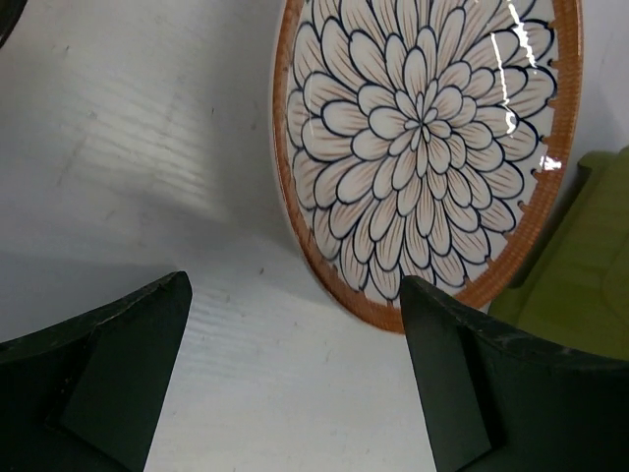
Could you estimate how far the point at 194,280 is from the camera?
6.27 inches

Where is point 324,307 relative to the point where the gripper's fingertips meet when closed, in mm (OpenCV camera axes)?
(15, 19, 54)

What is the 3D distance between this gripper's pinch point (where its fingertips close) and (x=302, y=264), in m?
0.039

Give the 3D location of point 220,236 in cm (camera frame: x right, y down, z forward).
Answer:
(-3.6, -0.1, 16.1)

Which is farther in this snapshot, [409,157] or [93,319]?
[409,157]

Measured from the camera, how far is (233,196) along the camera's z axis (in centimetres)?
16.1

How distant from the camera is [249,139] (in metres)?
0.159

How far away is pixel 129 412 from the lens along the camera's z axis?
4.04 inches

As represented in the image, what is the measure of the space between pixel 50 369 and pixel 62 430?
1.4 centimetres

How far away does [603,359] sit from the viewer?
0.070 m

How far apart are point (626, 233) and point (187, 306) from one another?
11.12 inches

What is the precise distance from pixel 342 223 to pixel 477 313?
9.4 centimetres

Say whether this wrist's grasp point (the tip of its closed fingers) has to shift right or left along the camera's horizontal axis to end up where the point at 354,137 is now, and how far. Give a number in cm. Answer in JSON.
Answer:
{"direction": "right", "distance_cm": 2.8}

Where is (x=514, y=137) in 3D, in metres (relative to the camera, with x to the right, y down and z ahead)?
(0.127, -0.063, 0.235)

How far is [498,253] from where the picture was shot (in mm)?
231

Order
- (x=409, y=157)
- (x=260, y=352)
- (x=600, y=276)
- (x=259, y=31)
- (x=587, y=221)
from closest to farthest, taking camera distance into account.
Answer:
(x=259, y=31) < (x=260, y=352) < (x=409, y=157) < (x=600, y=276) < (x=587, y=221)

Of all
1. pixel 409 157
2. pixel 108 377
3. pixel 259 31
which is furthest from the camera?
pixel 409 157

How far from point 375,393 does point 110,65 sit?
8.76 inches

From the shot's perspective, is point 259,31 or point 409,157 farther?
point 409,157

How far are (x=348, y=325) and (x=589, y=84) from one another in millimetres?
284

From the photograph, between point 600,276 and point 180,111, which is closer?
point 180,111

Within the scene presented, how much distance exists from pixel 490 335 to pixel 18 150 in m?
0.143

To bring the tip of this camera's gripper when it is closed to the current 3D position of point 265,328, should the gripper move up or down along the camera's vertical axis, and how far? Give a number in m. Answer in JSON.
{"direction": "down", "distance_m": 0.026}

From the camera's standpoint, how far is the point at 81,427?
0.268 feet

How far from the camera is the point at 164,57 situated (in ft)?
0.442

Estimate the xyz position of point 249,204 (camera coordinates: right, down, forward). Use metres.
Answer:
(-0.025, -0.015, 0.165)

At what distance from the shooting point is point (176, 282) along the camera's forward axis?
13.9 cm
